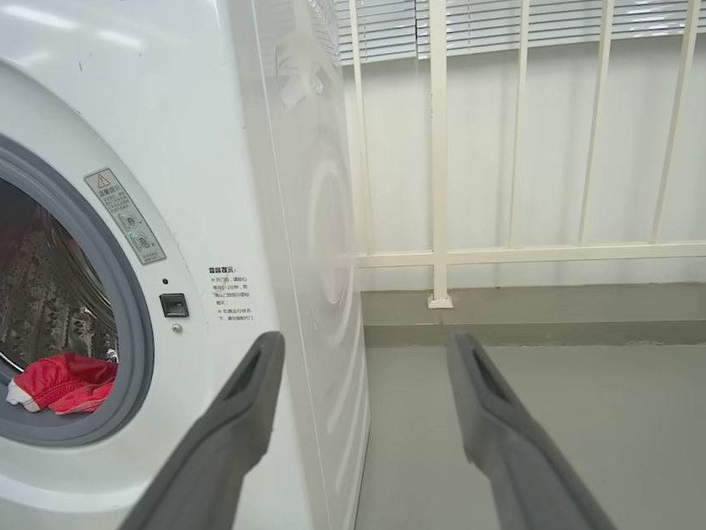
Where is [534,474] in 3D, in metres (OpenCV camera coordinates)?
(0.030, 0.034, 0.064)

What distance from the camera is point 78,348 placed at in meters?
0.712

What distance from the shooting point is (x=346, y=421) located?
595mm

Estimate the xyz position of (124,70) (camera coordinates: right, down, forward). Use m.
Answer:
(-0.155, -0.131, 0.290)

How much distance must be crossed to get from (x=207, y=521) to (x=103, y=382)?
1.867 ft

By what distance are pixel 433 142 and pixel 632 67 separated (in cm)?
57.7

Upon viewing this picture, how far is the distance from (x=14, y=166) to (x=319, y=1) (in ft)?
1.271

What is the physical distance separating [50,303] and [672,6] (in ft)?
5.099

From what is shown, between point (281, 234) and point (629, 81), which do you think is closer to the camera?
point (281, 234)

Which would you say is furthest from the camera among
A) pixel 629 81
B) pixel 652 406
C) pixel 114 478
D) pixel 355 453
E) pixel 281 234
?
pixel 629 81

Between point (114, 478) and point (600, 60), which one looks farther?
point (600, 60)

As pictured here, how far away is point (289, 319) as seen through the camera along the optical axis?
0.359 meters

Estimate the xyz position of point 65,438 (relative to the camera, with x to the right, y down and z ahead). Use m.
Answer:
(-0.318, 0.190, 0.426)

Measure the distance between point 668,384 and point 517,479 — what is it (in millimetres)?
1151

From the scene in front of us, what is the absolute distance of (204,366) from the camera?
0.371m

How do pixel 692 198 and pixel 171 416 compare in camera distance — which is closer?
pixel 171 416

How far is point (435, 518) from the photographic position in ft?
2.092

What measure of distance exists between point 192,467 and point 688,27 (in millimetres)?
1398

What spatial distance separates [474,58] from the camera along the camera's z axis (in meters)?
1.258

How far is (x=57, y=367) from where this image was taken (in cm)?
49.8

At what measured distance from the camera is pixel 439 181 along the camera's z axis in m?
1.233

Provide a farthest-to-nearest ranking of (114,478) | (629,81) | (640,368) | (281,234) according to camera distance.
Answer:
(629,81) → (640,368) → (114,478) → (281,234)

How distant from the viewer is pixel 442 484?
0.706 metres
